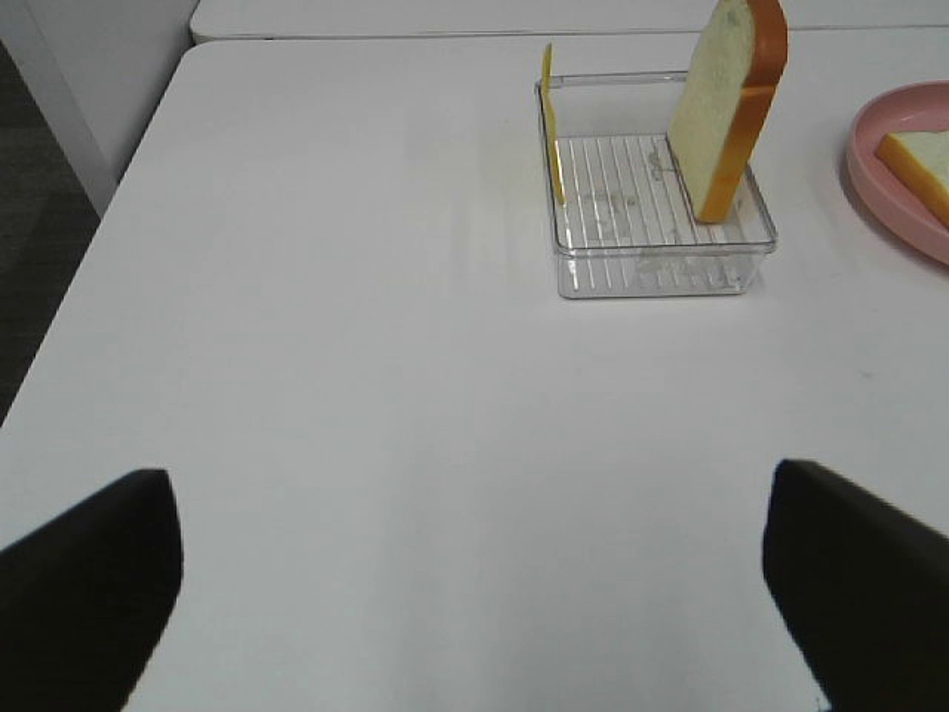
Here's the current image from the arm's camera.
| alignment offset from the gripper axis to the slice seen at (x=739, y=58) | right by 17cm, up by 6cm |
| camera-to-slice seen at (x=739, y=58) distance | 45cm |
